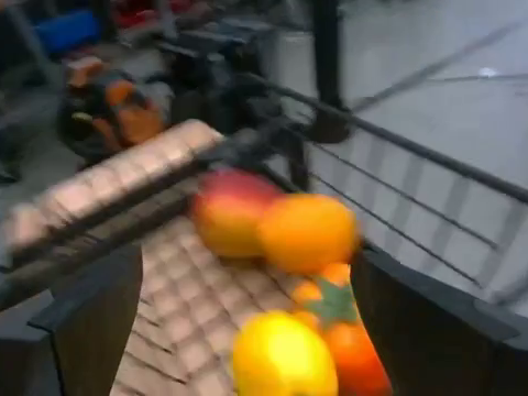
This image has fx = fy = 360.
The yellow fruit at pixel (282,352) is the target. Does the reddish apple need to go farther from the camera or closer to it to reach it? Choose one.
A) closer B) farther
A
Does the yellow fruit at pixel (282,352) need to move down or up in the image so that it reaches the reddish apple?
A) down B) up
B
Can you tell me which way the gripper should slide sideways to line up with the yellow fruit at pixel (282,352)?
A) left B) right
B
